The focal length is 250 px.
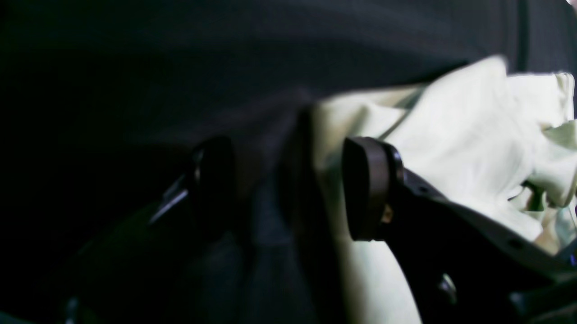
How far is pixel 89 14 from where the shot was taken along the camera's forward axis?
97 mm

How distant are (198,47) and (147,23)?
0.022 metres

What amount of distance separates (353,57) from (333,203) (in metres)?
0.091

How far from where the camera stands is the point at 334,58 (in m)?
0.147

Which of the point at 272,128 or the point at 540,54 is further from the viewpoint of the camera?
the point at 540,54

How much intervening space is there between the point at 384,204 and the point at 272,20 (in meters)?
0.109

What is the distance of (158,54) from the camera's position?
4.20 inches

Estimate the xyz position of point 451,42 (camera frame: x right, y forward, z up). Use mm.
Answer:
(127, 196, 99)

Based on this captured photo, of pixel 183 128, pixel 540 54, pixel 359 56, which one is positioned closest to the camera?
pixel 183 128

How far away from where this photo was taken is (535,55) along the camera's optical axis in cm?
27.0

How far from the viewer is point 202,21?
11.4 centimetres

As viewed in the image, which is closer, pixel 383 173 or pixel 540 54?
pixel 383 173

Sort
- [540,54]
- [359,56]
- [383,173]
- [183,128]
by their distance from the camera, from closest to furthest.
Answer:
[383,173] < [183,128] < [359,56] < [540,54]

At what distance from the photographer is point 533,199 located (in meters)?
0.245

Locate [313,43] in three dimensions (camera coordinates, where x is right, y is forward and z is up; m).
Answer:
(0.012, 0.140, 0.070)

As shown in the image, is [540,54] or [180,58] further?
[540,54]

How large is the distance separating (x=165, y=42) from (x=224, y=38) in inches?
1.04

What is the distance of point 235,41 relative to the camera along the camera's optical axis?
12.1cm

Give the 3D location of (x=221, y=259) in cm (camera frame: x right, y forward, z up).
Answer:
(-3.6, 12.4, -4.8)

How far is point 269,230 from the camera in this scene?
13.4 centimetres

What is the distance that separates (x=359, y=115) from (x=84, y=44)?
13.0 centimetres

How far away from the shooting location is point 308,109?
0.463 feet
